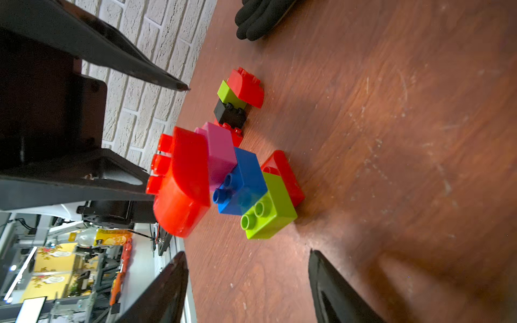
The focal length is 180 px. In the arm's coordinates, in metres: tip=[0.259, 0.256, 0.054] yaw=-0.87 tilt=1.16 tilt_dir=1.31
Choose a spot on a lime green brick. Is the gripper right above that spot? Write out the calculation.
Lime green brick: at (271, 212)
Going straight down, the gripper lands at: (307, 256)
Gap right in the image: about 0.002 m
Gap up in the image: about 0.024 m
Image right, in the arm's axes = (cos(yaw), sin(yaw)) = (cos(-0.87), sin(-0.87)) = (0.645, -0.764)
Image up, in the arm's axes = (-sin(yaw), cos(yaw)) = (0.764, 0.645)
Move = gap right * image right + gap up * image up = 0.002 * (0.645, -0.764) + 0.024 * (0.764, 0.645) = (0.020, 0.014) m
Goal = tip + move = (0.259, 0.256) + (0.020, 0.014) = (0.279, 0.270) m
Length of the move = sqrt(0.020^2 + 0.014^2) = 0.024 m
Lined up (within 0.02 m)? 0.024 >= 0.02, so no
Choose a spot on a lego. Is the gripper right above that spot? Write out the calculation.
Lego: at (227, 183)
Going straight down, the gripper lands at: (307, 256)
Gap right in the image: about -0.013 m
Gap up in the image: about 0.040 m
Image right, in the arm's axes = (cos(yaw), sin(yaw)) = (cos(-0.87), sin(-0.87)) = (0.645, -0.764)
Image up, in the arm's axes = (-sin(yaw), cos(yaw)) = (0.764, 0.645)
Move = gap right * image right + gap up * image up = -0.013 * (0.645, -0.764) + 0.040 * (0.764, 0.645) = (0.022, 0.036) m
Goal = tip + move = (0.259, 0.256) + (0.022, 0.036) = (0.281, 0.292) m
Length of the move = sqrt(0.022^2 + 0.036^2) = 0.042 m
Lined up (within 0.02 m)? 0.042 >= 0.02, so no
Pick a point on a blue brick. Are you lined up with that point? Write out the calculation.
Blue brick: at (246, 181)
Going straight down, the gripper lands at: (307, 256)
Gap right in the image: about -0.001 m
Gap up in the image: about 0.040 m
Image right, in the arm's axes = (cos(yaw), sin(yaw)) = (cos(-0.87), sin(-0.87)) = (0.645, -0.764)
Image up, in the arm's axes = (-sin(yaw), cos(yaw)) = (0.764, 0.645)
Move = gap right * image right + gap up * image up = -0.001 * (0.645, -0.764) + 0.040 * (0.764, 0.645) = (0.030, 0.027) m
Goal = tip + move = (0.259, 0.256) + (0.030, 0.027) = (0.289, 0.283) m
Length of the move = sqrt(0.030^2 + 0.027^2) = 0.040 m
Lined up (within 0.02 m)? 0.040 >= 0.02, so no
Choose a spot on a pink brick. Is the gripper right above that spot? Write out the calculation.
Pink brick: at (221, 151)
Going straight down, the gripper lands at: (307, 256)
Gap right in the image: about -0.007 m
Gap up in the image: about 0.057 m
Image right, in the arm's axes = (cos(yaw), sin(yaw)) = (cos(-0.87), sin(-0.87)) = (0.645, -0.764)
Image up, in the arm's axes = (-sin(yaw), cos(yaw)) = (0.764, 0.645)
Move = gap right * image right + gap up * image up = -0.007 * (0.645, -0.764) + 0.057 * (0.764, 0.645) = (0.039, 0.042) m
Goal = tip + move = (0.259, 0.256) + (0.039, 0.042) = (0.298, 0.298) m
Length of the move = sqrt(0.039^2 + 0.042^2) = 0.057 m
Lined up (within 0.02 m)? 0.057 >= 0.02, so no
